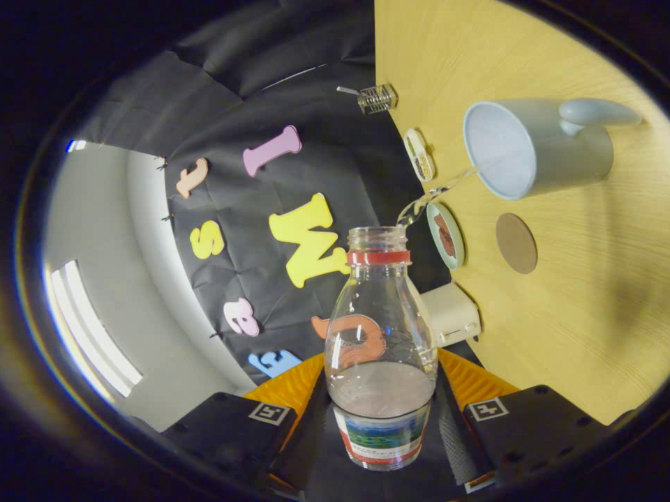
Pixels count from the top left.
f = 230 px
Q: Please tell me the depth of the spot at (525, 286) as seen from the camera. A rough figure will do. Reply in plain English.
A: I'd estimate 0.23 metres.
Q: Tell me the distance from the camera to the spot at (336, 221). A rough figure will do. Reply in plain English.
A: It's 0.83 metres away.
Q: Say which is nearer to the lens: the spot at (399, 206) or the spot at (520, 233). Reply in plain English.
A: The spot at (520, 233) sits closer.
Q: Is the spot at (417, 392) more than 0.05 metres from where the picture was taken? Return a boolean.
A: True
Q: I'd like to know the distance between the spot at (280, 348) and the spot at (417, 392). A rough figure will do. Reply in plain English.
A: Straight line: 1.17 metres.
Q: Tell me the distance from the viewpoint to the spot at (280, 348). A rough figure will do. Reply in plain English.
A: I'd estimate 1.08 metres.
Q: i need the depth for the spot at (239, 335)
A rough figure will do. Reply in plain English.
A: The spot at (239, 335) sits about 1.16 metres away.
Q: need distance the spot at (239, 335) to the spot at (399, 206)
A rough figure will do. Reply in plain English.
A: Somewhere around 1.15 metres.
